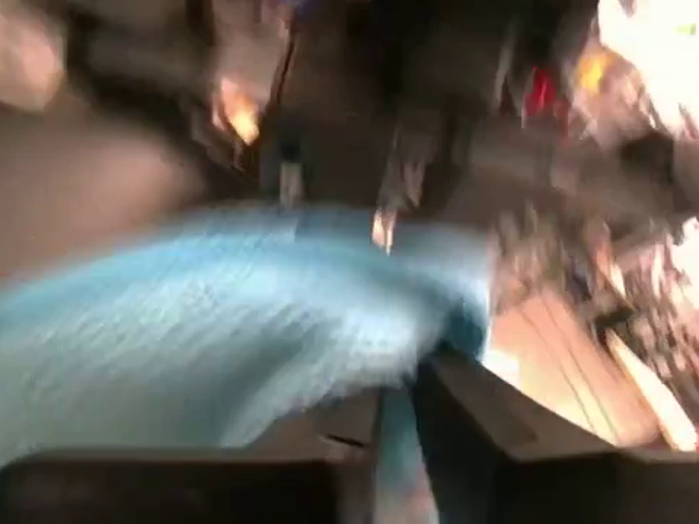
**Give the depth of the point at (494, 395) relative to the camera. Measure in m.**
0.072

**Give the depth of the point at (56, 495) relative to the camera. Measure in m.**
0.035

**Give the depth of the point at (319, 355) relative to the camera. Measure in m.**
0.082

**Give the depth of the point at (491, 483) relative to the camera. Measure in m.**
0.059

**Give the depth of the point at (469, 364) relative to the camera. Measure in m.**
0.083

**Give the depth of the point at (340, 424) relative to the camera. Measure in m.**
0.062

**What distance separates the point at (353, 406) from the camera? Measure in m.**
0.068

